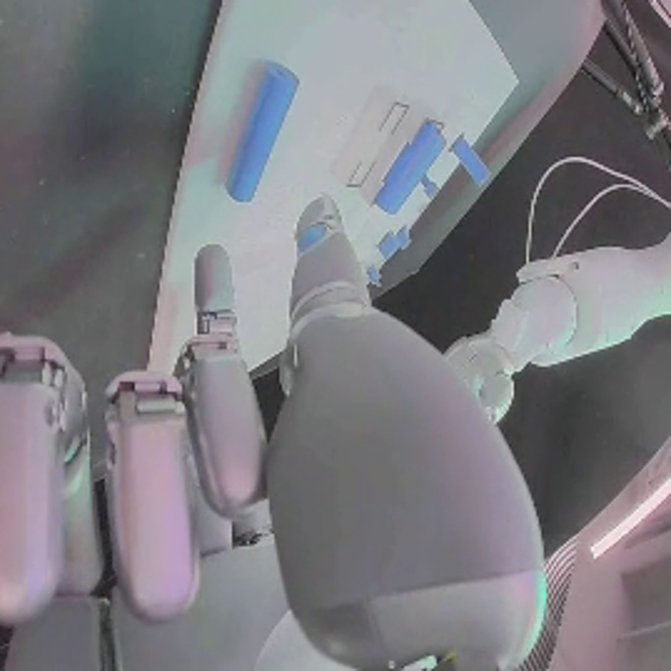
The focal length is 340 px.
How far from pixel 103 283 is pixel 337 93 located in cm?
13.7

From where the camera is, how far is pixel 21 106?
0.184ft

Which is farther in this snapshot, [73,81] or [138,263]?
[138,263]

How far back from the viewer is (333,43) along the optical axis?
0.410ft

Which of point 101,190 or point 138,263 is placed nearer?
point 101,190

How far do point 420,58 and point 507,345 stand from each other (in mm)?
344

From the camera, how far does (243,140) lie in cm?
12.4

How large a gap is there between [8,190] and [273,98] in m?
0.094

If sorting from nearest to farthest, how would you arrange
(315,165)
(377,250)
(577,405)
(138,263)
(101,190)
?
1. (101,190)
2. (138,263)
3. (315,165)
4. (377,250)
5. (577,405)

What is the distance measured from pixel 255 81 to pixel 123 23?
5.5 centimetres

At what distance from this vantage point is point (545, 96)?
1.627 feet

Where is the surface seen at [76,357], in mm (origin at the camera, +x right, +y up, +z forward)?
(-144, -10, 151)

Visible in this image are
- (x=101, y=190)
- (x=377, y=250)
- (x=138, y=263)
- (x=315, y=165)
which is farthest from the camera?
(x=377, y=250)

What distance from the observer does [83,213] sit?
10.0 cm

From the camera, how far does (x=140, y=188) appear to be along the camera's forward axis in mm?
115

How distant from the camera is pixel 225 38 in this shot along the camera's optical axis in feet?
0.298

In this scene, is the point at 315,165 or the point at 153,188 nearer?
the point at 153,188

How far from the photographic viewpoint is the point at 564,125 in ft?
2.039

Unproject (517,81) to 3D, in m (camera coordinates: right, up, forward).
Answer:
(0.223, 0.238, 0.329)

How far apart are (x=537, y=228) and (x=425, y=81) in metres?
0.689

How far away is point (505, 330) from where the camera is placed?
1.410 feet

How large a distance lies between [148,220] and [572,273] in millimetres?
502

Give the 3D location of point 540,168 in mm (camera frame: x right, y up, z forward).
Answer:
(487, 309, 684)
